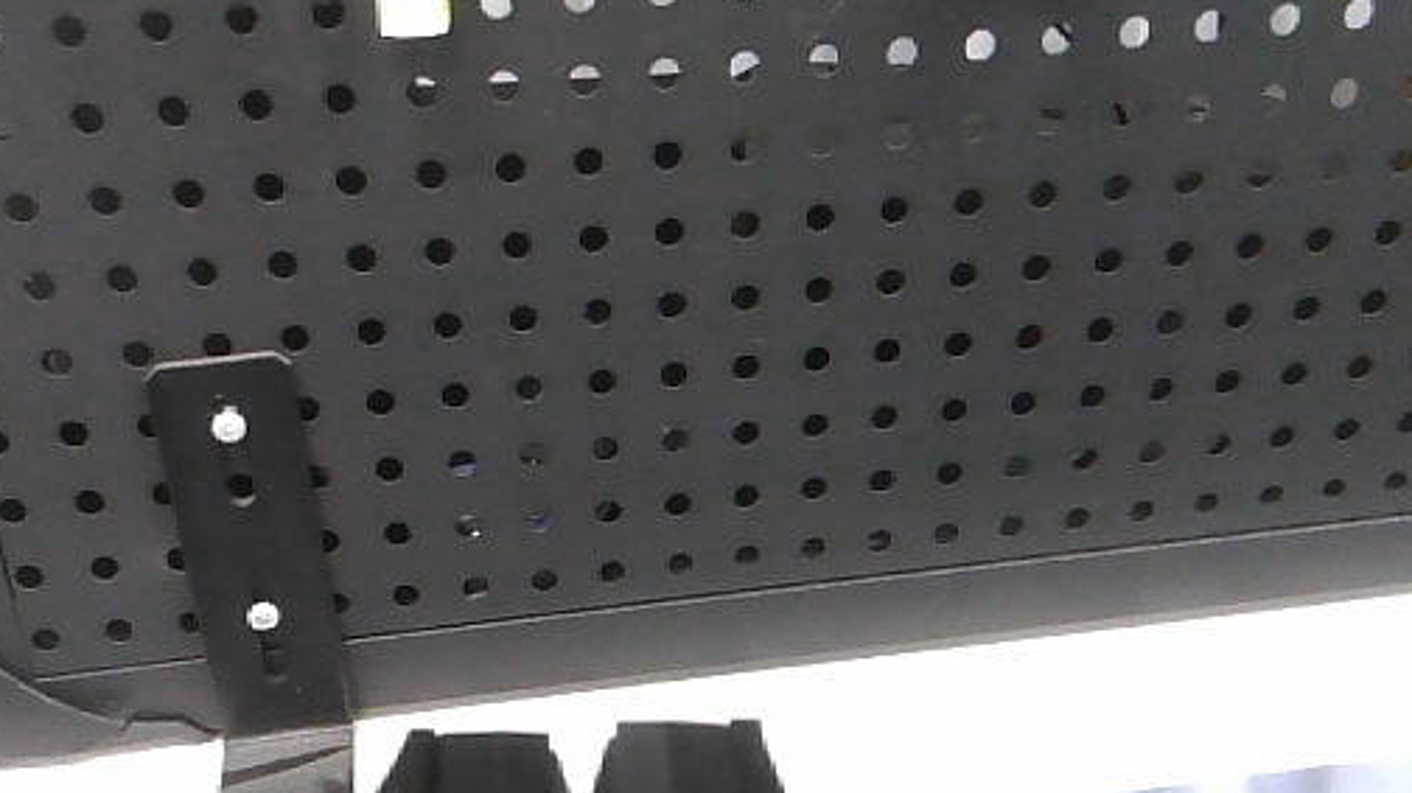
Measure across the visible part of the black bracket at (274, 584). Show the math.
Actual size ~ 3.1 cm
Edge pixels: (195, 599), (332, 574)
Apparent size = sqrt((332 - 195)**2 + (599 - 574)**2) = 139 px
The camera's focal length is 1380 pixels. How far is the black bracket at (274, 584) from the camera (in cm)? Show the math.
Depth = focal length * actual size / apparent size = 1380 * 3.1 / 139 = 30.8 cm
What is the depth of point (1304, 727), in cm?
33.5
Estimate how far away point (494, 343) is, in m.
0.294
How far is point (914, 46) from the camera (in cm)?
27.9
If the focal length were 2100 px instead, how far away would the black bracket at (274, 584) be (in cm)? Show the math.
Depth = focal length * actual size / apparent size = 2100 * 3.1 / 139 = 46.8 cm
